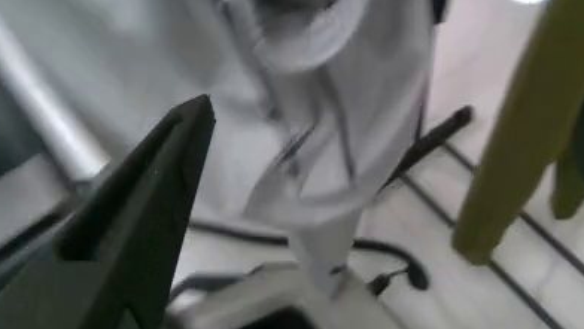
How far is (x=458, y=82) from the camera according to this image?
4.288 ft

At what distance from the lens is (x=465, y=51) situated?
1.358 m

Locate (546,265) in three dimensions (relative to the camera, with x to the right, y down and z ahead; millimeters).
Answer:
(565, 228, 1015)

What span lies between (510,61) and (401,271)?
711 millimetres

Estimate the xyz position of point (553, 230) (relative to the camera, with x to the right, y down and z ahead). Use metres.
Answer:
(0.605, 0.154, 1.048)

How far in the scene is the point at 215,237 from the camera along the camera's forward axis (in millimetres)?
1171

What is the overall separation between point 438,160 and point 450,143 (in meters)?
0.061

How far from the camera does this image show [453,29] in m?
1.406

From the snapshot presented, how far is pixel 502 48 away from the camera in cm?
134.2

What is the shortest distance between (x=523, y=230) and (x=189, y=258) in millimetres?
768

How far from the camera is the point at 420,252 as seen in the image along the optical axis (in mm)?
1076

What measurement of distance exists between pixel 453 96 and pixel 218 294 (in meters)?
0.830

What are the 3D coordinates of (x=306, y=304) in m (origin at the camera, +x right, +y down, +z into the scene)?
(0.027, 0.230, 0.817)

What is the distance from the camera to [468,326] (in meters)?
0.987

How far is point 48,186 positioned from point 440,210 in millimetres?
917

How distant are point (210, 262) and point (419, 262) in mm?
472

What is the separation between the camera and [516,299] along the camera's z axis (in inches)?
39.07

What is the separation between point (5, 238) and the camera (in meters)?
0.351
